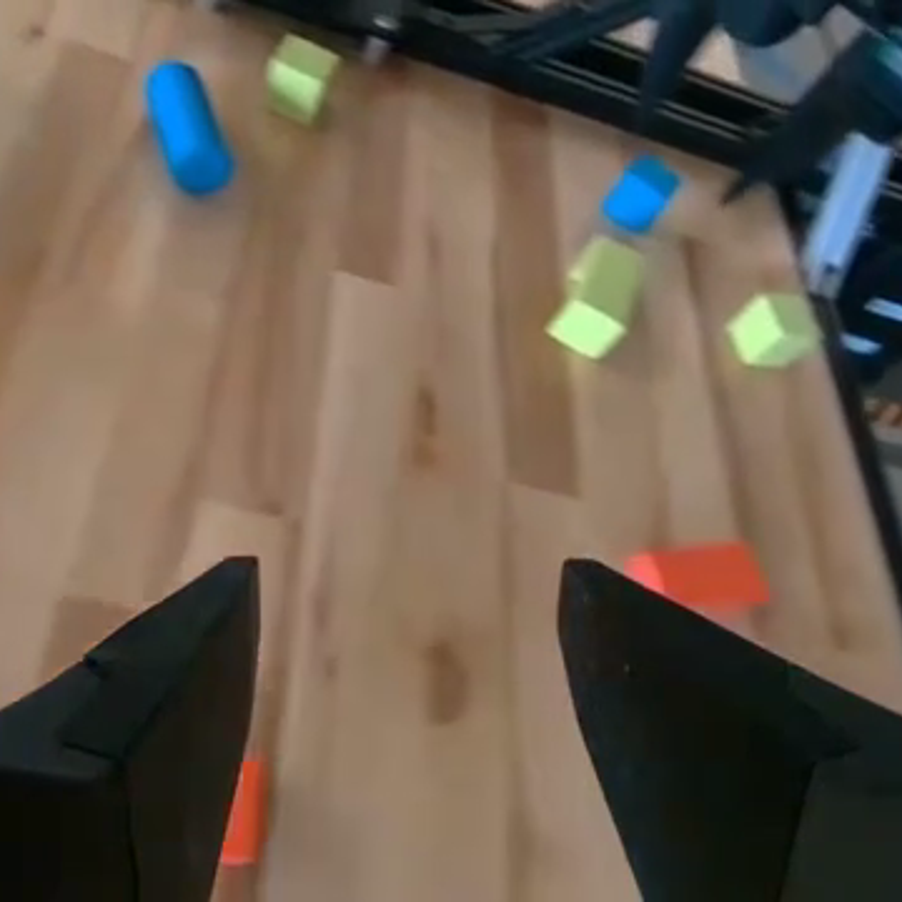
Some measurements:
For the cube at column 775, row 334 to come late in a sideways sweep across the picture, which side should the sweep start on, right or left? left
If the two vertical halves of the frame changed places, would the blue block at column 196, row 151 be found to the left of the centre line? no
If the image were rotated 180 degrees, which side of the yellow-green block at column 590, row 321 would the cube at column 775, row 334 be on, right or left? left
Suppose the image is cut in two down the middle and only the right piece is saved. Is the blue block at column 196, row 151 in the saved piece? no
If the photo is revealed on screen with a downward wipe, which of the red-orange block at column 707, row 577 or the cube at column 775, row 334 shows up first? the cube
